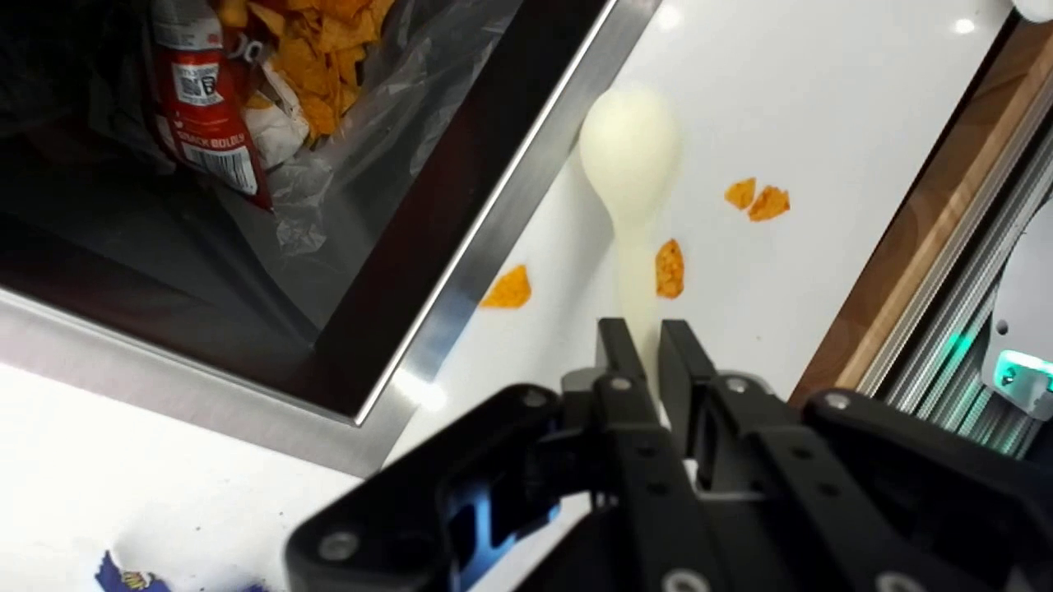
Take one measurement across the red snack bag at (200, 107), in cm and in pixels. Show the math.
Actual span ≈ 4.8 cm
Edge pixels: (165, 118), (240, 96)
Span in pixels = √((240 − 165)² + (118 − 96)²) = 78 px
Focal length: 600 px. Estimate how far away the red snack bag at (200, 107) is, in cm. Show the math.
Distance = focal length × actual span / span in pixels = 600 × 4.8 / 78 = 36.9 cm
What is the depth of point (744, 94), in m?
0.262
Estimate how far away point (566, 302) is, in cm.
24.2
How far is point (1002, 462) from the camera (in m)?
0.102
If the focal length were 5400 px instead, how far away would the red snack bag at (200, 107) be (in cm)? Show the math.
Distance = focal length × actual span / span in pixels = 5400 × 4.8 / 78 = 332.3 cm
